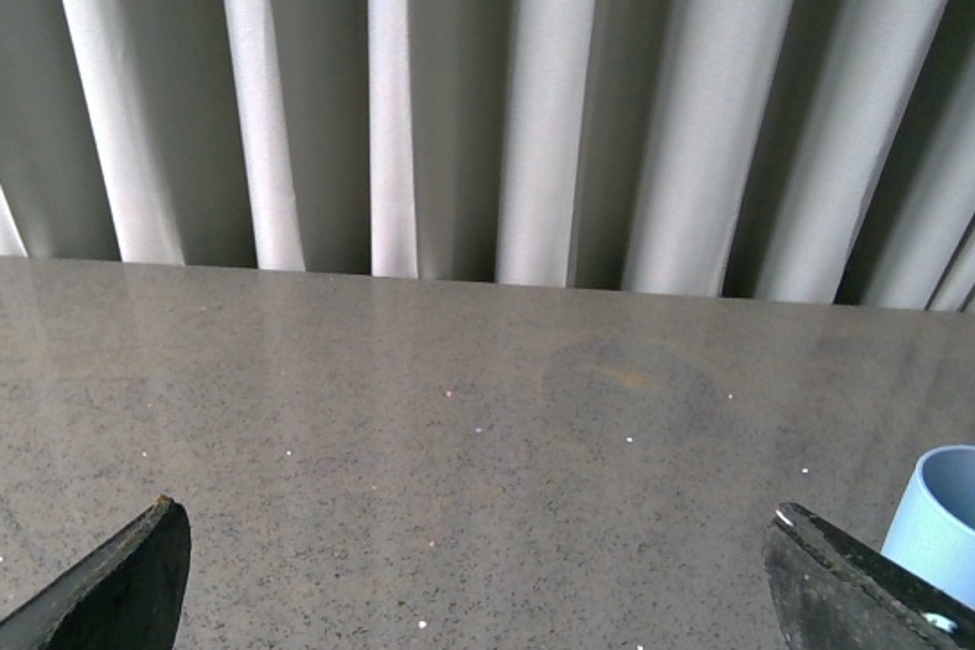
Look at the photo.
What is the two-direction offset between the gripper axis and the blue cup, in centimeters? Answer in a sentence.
Go 22.4 centimetres right and 14.7 centimetres down.

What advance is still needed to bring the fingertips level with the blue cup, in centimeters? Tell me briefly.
Still 15.7 centimetres.

